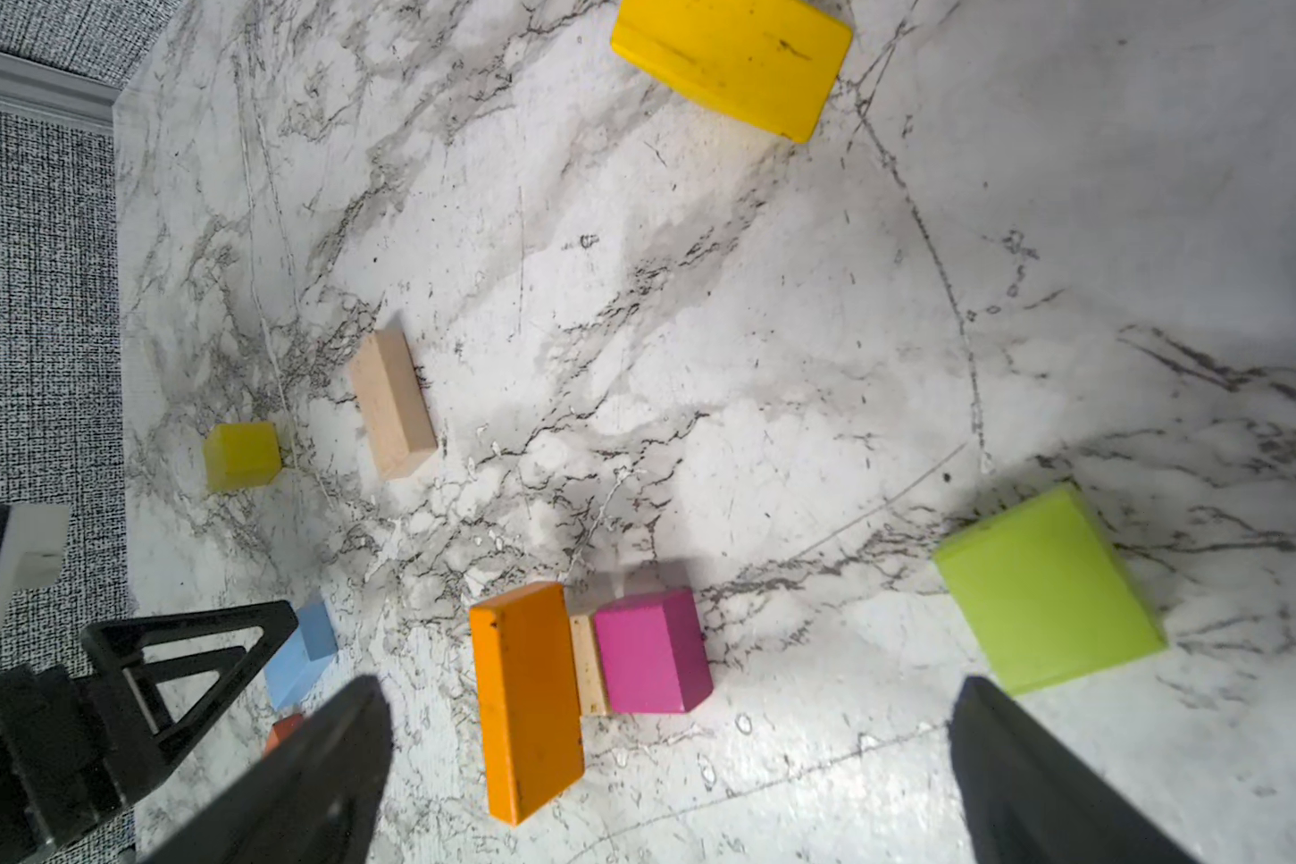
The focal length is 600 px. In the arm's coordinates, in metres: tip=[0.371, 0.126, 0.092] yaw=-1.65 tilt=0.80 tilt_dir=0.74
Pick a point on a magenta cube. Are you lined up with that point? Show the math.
Magenta cube: at (651, 650)
Going straight down, the gripper lands at: (846, 588)
Error right in the image ≈ -0.054 m
Error up in the image ≈ -0.022 m
Image right, in the arm's axes = (cos(yaw), sin(yaw)) = (cos(-1.65), sin(-1.65)) = (-0.079, -0.997)
Image up, in the arm's axes = (-sin(yaw), cos(yaw)) = (0.997, -0.079)
Move = error right * image right + error up * image up = -0.054 * (-0.079, -0.997) + (-0.022) * (0.997, -0.079) = (-0.018, 0.056) m
Target = tip + move = (0.371, 0.126) + (-0.018, 0.056) = (0.353, 0.182) m
Length of the move = sqrt((-0.018)^2 + 0.056^2) = 0.059 m
Lined up (within 0.02 m)? 0.059 >= 0.02, so no
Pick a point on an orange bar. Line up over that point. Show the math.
Orange bar: at (526, 701)
Going straight down, the gripper lands at: (846, 588)
Error right in the image ≈ -0.086 m
Error up in the image ≈ -0.038 m
Image right, in the arm's axes = (cos(yaw), sin(yaw)) = (cos(-1.65), sin(-1.65)) = (-0.079, -0.997)
Image up, in the arm's axes = (-sin(yaw), cos(yaw)) = (0.997, -0.079)
Move = error right * image right + error up * image up = -0.086 * (-0.079, -0.997) + (-0.038) * (0.997, -0.079) = (-0.031, 0.089) m
Target = tip + move = (0.371, 0.126) + (-0.031, 0.089) = (0.340, 0.215) m
Length of the move = sqrt((-0.031)^2 + 0.089^2) = 0.094 m
Lined up already (within 0.02 m)? 0.094 >= 0.02, so no
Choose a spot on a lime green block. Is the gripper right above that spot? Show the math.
Lime green block: at (1047, 590)
Going straight down, the gripper lands at: (846, 588)
Error right in the image ≈ 0.046 m
Error up in the image ≈ 0.011 m
Image right, in the arm's axes = (cos(yaw), sin(yaw)) = (cos(-1.65), sin(-1.65)) = (-0.079, -0.997)
Image up, in the arm's axes = (-sin(yaw), cos(yaw)) = (0.997, -0.079)
Move = error right * image right + error up * image up = 0.046 * (-0.079, -0.997) + 0.011 * (0.997, -0.079) = (0.007, -0.047) m
Target = tip + move = (0.371, 0.126) + (0.007, -0.047) = (0.378, 0.079) m
Length of the move = sqrt(0.007^2 + (-0.047)^2) = 0.048 m
Lined up (within 0.02 m)? 0.048 >= 0.02, so no
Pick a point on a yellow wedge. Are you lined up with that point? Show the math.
Yellow wedge: at (731, 33)
Going straight down, the gripper lands at: (846, 588)
Error right in the image ≈ -0.018 m
Error up in the image ≈ 0.133 m
Image right, in the arm's axes = (cos(yaw), sin(yaw)) = (cos(-1.65), sin(-1.65)) = (-0.079, -0.997)
Image up, in the arm's axes = (-sin(yaw), cos(yaw)) = (0.997, -0.079)
Move = error right * image right + error up * image up = -0.018 * (-0.079, -0.997) + 0.133 * (0.997, -0.079) = (0.134, 0.007) m
Target = tip + move = (0.371, 0.126) + (0.134, 0.007) = (0.505, 0.133) m
Length of the move = sqrt(0.134^2 + 0.007^2) = 0.134 m
Lined up (within 0.02 m)? 0.134 >= 0.02, so no
